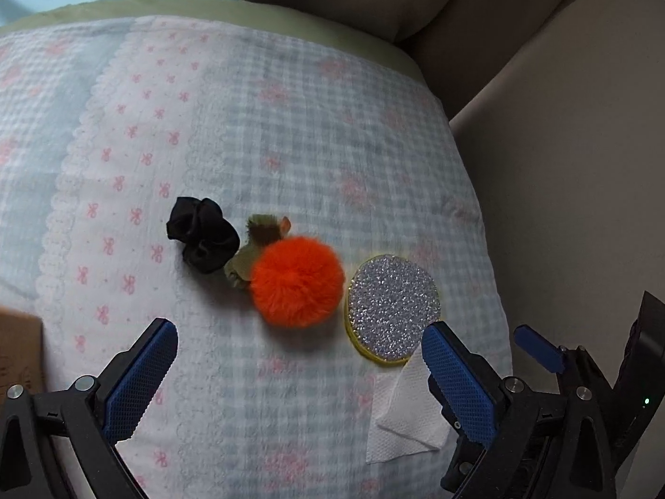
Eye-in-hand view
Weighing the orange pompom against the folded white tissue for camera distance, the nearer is the orange pompom.
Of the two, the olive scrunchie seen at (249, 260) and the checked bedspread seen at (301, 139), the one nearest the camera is the olive scrunchie.
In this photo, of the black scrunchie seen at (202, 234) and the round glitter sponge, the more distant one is the round glitter sponge.
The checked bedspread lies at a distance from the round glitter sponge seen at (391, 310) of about 20.4 cm.
